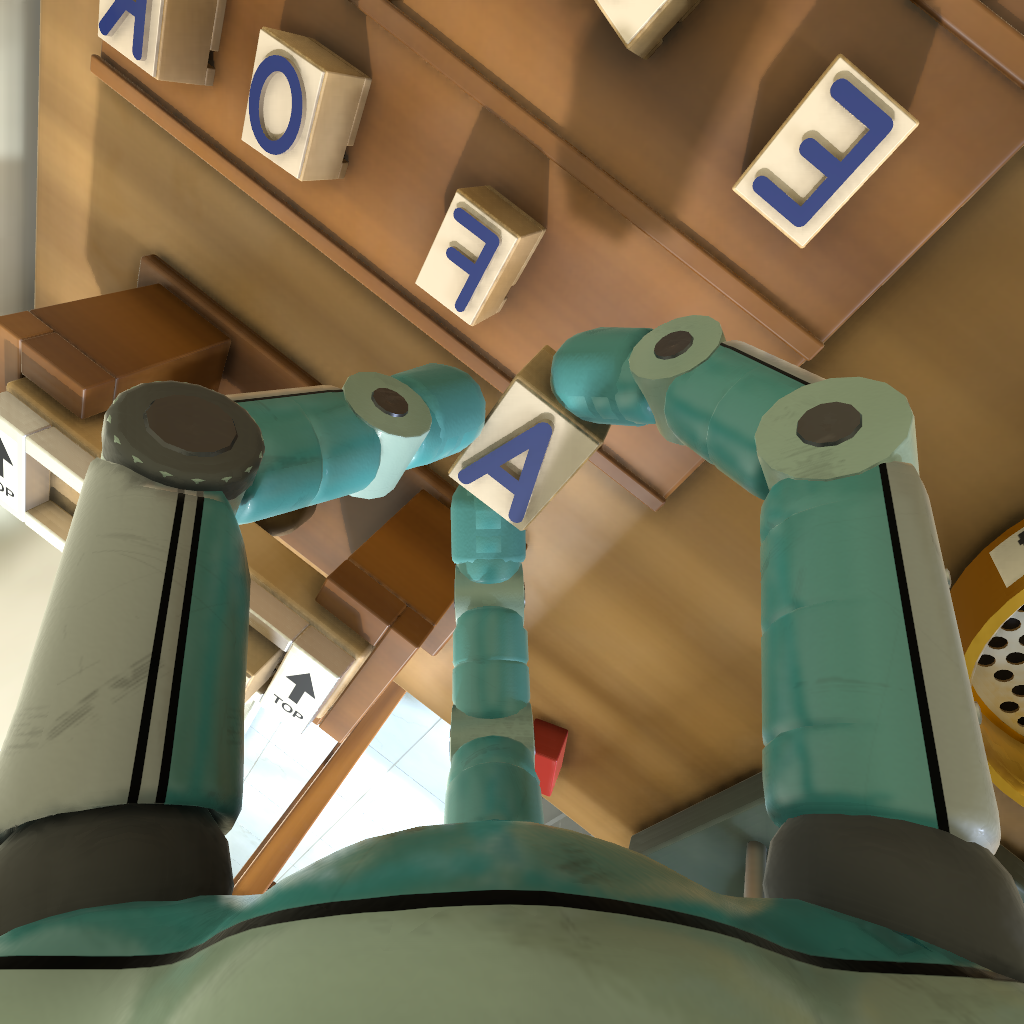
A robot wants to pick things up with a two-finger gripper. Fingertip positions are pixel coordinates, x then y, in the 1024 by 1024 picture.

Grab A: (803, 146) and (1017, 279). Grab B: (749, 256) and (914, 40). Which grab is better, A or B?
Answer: B

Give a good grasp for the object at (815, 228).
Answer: [[746, 94], [887, 217]]

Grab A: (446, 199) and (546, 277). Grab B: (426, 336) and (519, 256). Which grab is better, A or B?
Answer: A

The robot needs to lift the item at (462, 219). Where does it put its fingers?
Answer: [[430, 207], [547, 297]]

